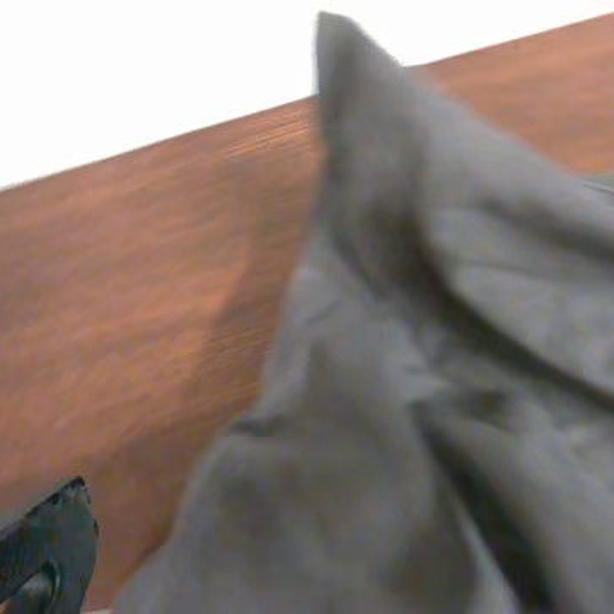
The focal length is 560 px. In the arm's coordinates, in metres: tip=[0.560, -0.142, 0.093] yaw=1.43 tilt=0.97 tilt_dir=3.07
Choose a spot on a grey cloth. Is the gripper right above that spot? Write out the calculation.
Grey cloth: at (560, 331)
Where the gripper would land: (392, 558)
Gap right in the picture ≈ 0.065 m
Gap up in the picture ≈ 0.079 m
Picture right, in the arm's axes = (cos(yaw), sin(yaw)) = (cos(1.43), sin(1.43)) = (0.140, 0.990)
Picture up, in the arm's axes = (-sin(yaw), cos(yaw)) = (-0.990, 0.140)
Move = gap right × picture right + gap up × picture up = 0.065 × (0.140, 0.990) + 0.079 × (-0.990, 0.140) = (-0.069, 0.075) m
New position = tip + move = (0.560, -0.142) + (-0.069, 0.075) = (0.491, -0.067) m
Distance to move = √((-0.069)² + 0.075²) = 0.102 m
Lined up (within 0.02 m)? 0.102 ≥ 0.02, so no
